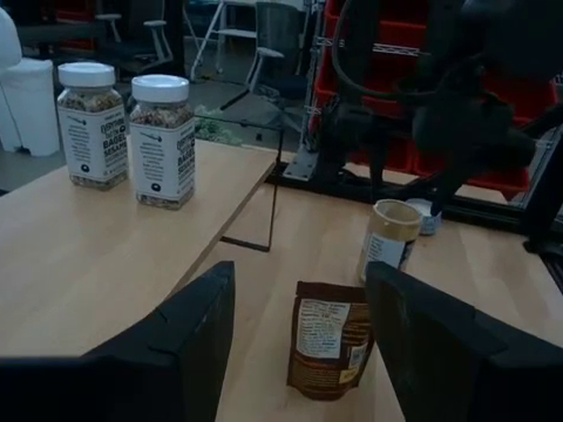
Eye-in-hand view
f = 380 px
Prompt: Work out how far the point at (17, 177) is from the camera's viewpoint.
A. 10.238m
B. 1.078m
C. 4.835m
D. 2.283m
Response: D

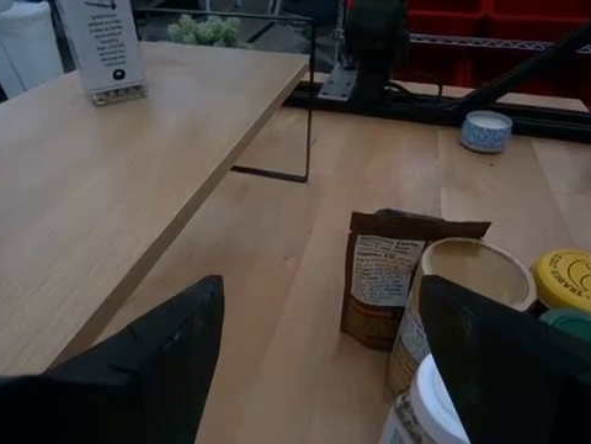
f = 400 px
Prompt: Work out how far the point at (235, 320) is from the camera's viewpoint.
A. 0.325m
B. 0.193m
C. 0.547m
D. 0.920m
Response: A

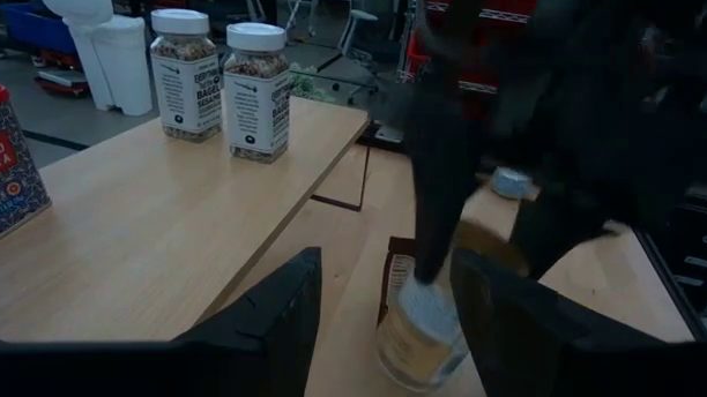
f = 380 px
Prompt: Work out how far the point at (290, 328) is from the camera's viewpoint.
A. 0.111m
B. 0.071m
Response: B

